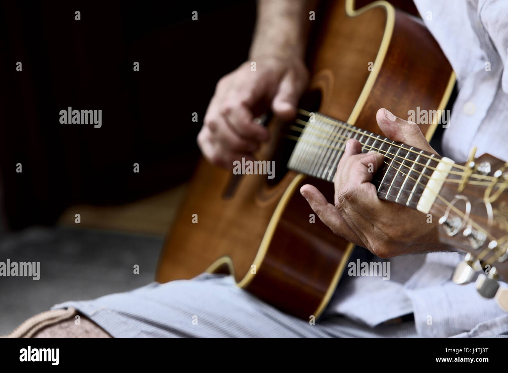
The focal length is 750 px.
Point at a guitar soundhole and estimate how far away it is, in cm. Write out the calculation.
Location: (292, 132)
Endpoints: (269, 185), (315, 89)
Span in the image = sqrt((315 - 269)**2 + (185 - 89)**2) = 106 px
Physical span ~ 10.9 cm
Distance from the camera = focal length * physical span / span in the image = 750 * 10.9 / 106 = 77.1 cm
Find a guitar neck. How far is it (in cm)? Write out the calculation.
Location: (387, 180)
Endpoints: (294, 129), (439, 185)
Span in the image = sqrt((439 - 294)**2 + (185 - 129)**2) = 155 px
Physical span ~ 11.1 cm
Distance from the camera = focal length * physical span / span in the image = 750 * 11.1 / 155 = 53.7 cm
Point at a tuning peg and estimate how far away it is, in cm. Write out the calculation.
Location: (465, 270)
Endpoints: (455, 283), (474, 258)
Span in the image = sqrt((474 - 455)**2 + (283 - 258)**2) = 31 px
Physical span ~ 1.9 cm
Distance from the camera = focal length * physical span / span in the image = 750 * 1.9 / 31 = 46.0 cm
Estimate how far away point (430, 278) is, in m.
0.63
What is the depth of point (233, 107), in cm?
76.9
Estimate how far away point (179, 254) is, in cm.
87.5
